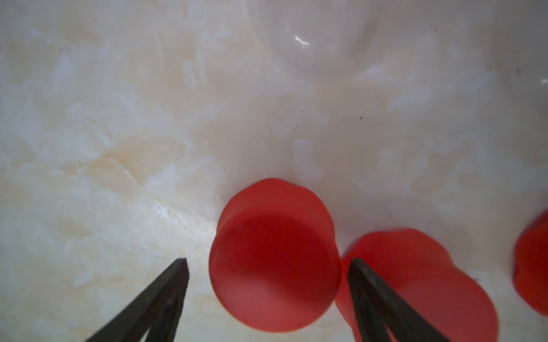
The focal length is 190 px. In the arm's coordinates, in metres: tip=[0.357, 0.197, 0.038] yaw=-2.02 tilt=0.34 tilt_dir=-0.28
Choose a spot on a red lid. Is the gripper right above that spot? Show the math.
Red lid: pixel (273, 237)
Where the gripper would land: (268, 273)
Error right in the image ≈ 0.002 m
Error up in the image ≈ 0.022 m
Image right, in the arm's axes = (cos(yaw), sin(yaw)) = (cos(-2.02), sin(-2.02)) = (-0.434, -0.901)
Image up, in the arm's axes = (-sin(yaw), cos(yaw)) = (0.901, -0.434)
Move = error right × image right + error up × image up = 0.002 × (-0.434, -0.901) + 0.022 × (0.901, -0.434) = (0.019, -0.011) m
New position = tip + move = (0.357, 0.197) + (0.019, -0.011) = (0.376, 0.186) m
Distance to move = √(0.019² + (-0.011)²) = 0.022 m
Lined up (within 0.02 m)? 0.022 ≥ 0.02, so no
